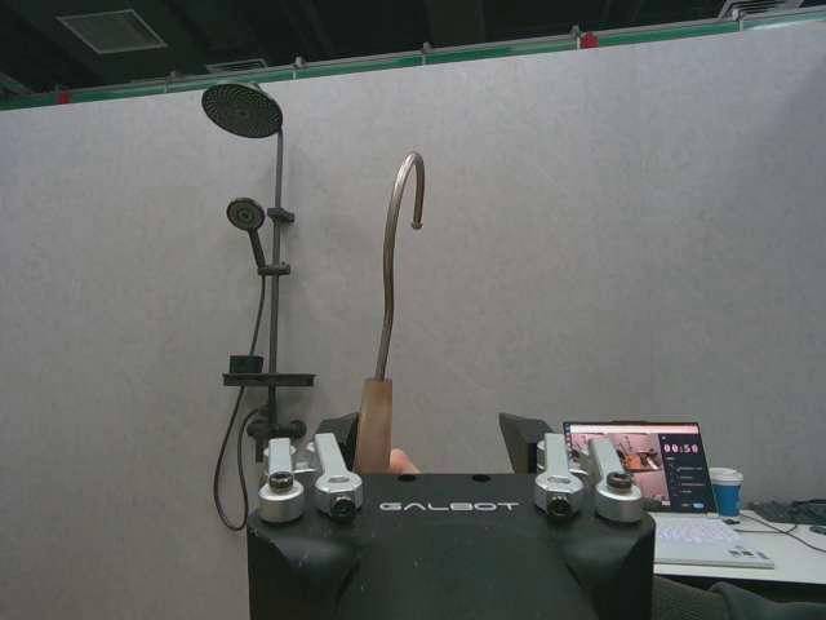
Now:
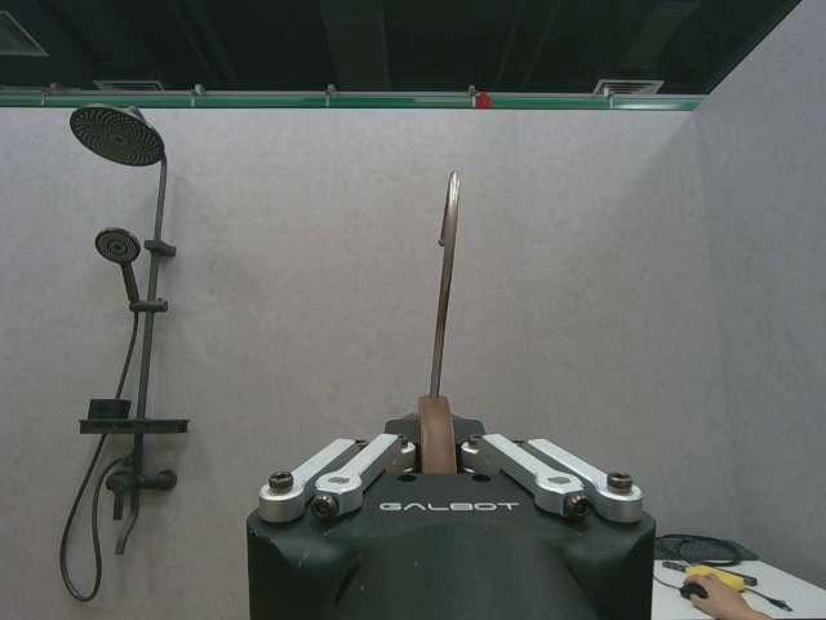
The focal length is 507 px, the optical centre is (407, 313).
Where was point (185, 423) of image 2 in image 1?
[311, 377]
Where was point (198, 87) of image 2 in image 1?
[298, 59]
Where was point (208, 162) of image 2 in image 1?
[319, 129]
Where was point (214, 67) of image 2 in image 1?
[311, 39]
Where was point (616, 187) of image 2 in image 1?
[754, 120]
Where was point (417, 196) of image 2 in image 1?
[527, 147]
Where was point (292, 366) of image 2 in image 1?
[407, 323]
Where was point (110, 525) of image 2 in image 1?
[253, 466]
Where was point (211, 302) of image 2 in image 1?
[329, 264]
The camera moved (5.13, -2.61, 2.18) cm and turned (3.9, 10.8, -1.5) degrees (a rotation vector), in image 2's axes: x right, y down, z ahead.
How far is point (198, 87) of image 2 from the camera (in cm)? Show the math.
Match in image 1: (298, 59)
Lens distortion: small
Without the rotation = (298, 59) rotated by (-3.9, -10.8, 1.5) degrees = (205, 83)
Parallax in x = 205 − 198 = 7 px, too small to triangulate
Depth ≈ 354.4 cm
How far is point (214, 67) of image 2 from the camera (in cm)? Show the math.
Match in image 1: (311, 39)
Lens distortion: small
Without the rotation = (311, 39) rotated by (-3.9, -10.8, 1.5) degrees = (219, 65)
Parallax in x = 219 − 214 = 5 px, too small to triangulate
Depth ≈ 414.6 cm
